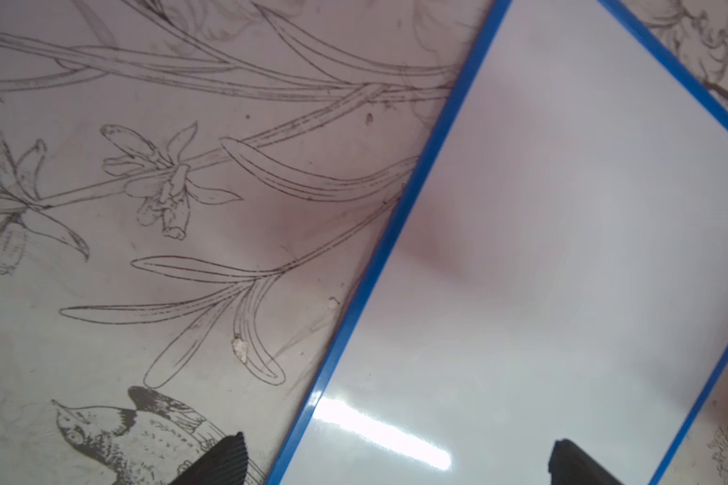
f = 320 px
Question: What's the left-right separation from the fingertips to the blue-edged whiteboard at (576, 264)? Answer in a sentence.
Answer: The side offset from the fingertips to the blue-edged whiteboard works out to 8.8 centimeters to the right.

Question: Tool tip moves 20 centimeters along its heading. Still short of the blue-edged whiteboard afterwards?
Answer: no

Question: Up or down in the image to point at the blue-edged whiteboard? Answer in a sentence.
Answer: In the camera picture, the vertical way to aim at the blue-edged whiteboard is up.

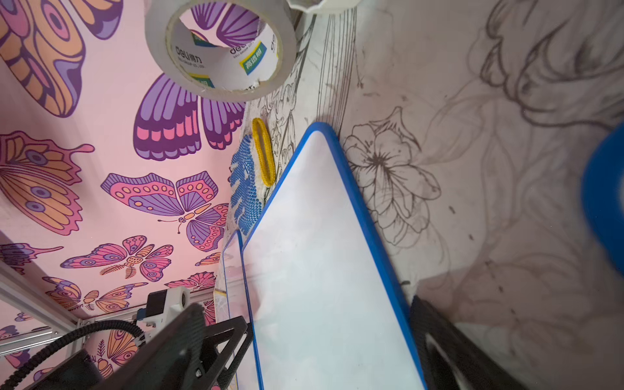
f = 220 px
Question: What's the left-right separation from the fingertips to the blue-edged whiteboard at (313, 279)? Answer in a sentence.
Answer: The side offset from the fingertips to the blue-edged whiteboard works out to 0.4 centimeters to the right.

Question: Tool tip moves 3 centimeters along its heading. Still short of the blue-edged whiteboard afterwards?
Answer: yes

